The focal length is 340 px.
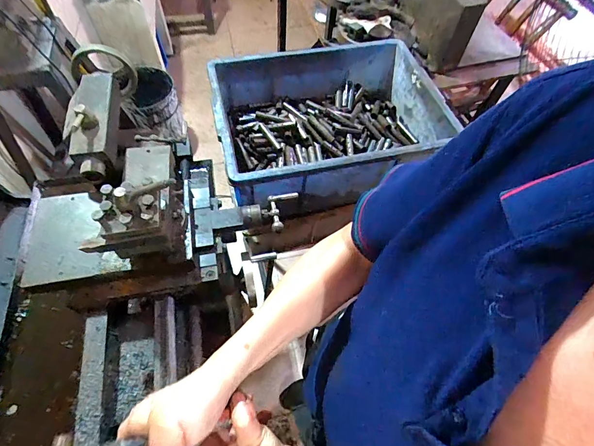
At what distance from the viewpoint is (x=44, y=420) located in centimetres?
59.8

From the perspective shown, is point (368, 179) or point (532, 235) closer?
point (532, 235)

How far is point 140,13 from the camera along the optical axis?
150.8 cm

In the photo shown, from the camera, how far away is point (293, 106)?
0.873 metres

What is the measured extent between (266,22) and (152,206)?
2.456m

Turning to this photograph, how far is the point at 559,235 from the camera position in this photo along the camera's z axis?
152 mm

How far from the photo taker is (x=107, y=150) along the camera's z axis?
48.7cm

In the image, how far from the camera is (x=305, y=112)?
0.861 meters

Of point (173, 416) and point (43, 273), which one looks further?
point (43, 273)

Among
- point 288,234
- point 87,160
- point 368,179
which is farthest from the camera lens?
point 288,234

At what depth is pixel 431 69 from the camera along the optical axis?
1.141 meters

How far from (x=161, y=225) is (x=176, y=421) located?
0.227 m

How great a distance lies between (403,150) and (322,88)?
35.5 centimetres

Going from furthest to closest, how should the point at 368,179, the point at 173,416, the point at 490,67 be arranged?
1. the point at 490,67
2. the point at 368,179
3. the point at 173,416

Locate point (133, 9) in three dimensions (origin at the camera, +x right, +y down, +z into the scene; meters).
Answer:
(-0.704, -0.915, 1.482)

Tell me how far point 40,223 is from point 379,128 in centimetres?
70.3

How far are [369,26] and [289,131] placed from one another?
44.9 centimetres

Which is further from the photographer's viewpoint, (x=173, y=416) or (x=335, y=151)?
(x=335, y=151)

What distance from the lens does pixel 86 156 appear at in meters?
0.473

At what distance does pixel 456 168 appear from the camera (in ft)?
0.780

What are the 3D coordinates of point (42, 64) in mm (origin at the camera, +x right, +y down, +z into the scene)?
(-676, -422, 918)

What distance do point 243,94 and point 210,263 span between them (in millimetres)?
498

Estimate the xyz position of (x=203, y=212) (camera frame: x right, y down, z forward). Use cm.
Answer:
(-15.4, -1.8, 56.9)
